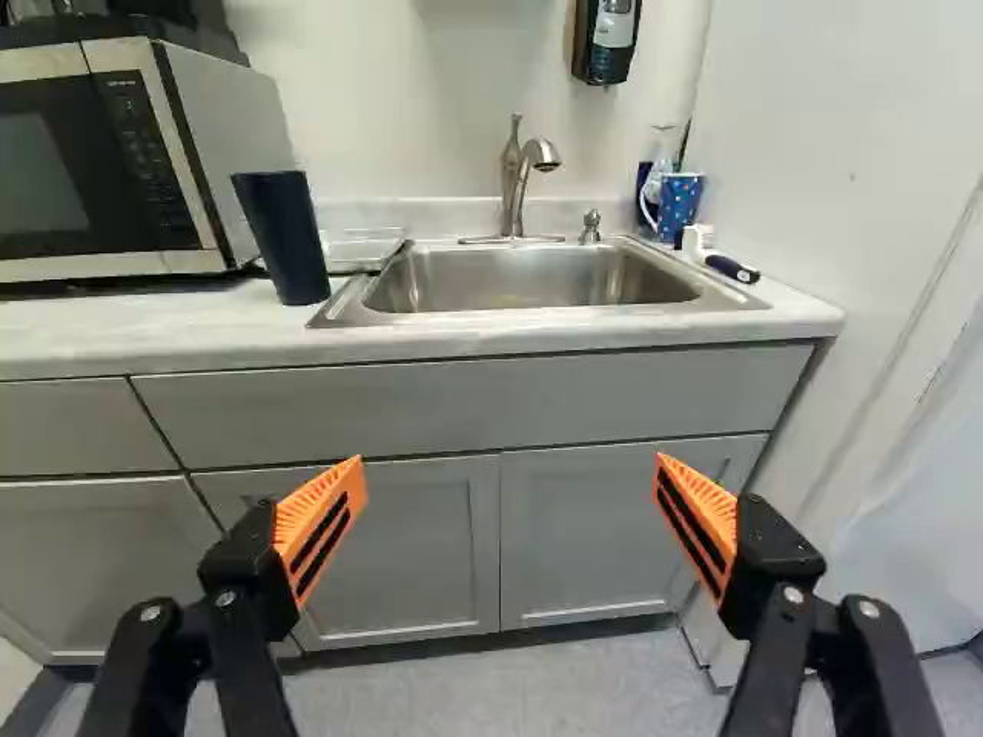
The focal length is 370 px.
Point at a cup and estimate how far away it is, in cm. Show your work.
Location: (283, 237)
Endpoints: (256, 243), (317, 226)
Size in the image = √((317 - 256)² + (243 - 226)²) = 63 px
True size ≈ 8.1 cm
Depth = focal length × true size / size in the image = 370 × 8.1 / 63 = 47.6 cm
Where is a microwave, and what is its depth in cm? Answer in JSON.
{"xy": [100, 155], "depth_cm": 48.0}
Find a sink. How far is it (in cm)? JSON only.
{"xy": [515, 280], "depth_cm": 89.2}
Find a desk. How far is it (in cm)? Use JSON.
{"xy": [155, 326], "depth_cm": 48.7}
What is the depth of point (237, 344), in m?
0.450
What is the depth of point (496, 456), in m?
0.564
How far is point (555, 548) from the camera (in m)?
0.718
